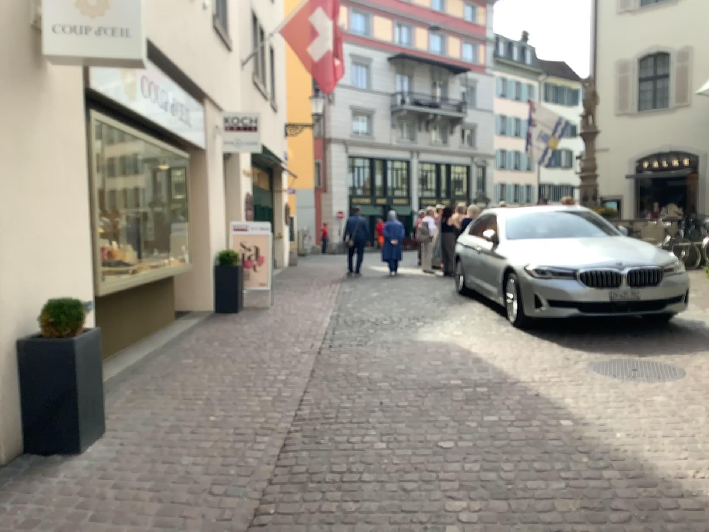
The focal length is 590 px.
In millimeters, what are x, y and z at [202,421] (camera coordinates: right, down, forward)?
(-1010, 1068, 4035)

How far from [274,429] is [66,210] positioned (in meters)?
2.11

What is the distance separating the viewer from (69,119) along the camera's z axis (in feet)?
13.5

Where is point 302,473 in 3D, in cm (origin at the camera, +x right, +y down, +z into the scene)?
(-25, 113, 318)

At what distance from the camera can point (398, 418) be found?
3920 mm

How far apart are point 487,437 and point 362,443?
2.45 feet

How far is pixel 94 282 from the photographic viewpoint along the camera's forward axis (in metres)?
4.79

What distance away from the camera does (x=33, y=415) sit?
346cm

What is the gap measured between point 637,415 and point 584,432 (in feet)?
1.53

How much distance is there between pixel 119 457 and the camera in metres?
3.42

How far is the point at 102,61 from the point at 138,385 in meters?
2.54

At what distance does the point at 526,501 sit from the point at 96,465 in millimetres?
2321

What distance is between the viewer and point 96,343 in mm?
3762

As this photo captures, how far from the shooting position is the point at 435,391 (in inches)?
177

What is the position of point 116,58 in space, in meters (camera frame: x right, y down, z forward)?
(-1.58, -1.41, 3.98)

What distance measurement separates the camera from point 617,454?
3164 millimetres

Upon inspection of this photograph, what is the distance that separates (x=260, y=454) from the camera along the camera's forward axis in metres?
3.46
